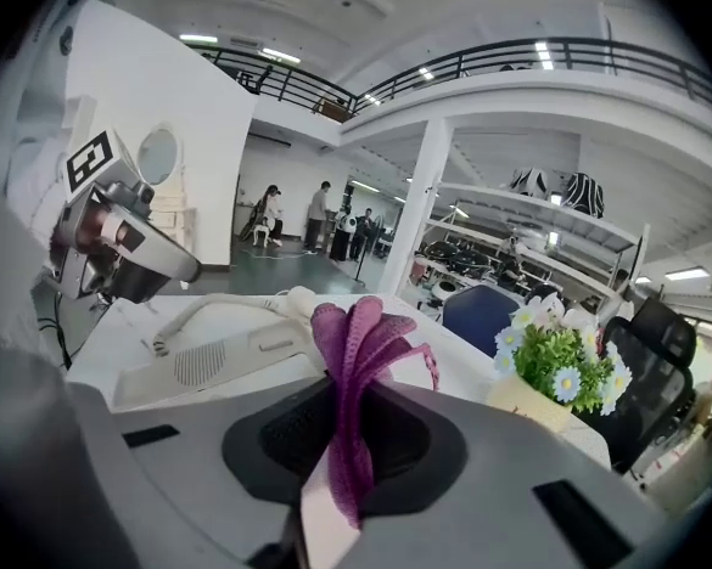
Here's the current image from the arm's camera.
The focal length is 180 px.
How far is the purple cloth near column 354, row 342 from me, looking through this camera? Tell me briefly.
Its depth is about 0.10 metres.
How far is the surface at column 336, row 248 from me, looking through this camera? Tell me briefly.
Its depth is about 4.29 metres.
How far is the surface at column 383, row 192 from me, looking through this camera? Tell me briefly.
Its depth is about 4.91 metres.
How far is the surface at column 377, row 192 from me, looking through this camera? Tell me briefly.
Its depth is about 4.99 metres.
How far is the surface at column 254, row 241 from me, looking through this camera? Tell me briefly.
Its depth is about 3.37 metres.
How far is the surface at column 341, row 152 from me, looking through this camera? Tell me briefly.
Its depth is about 4.05 metres.
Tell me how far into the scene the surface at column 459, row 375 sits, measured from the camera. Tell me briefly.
About 0.29 metres from the camera.
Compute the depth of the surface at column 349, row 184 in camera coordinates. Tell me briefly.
4.68 metres from the camera.
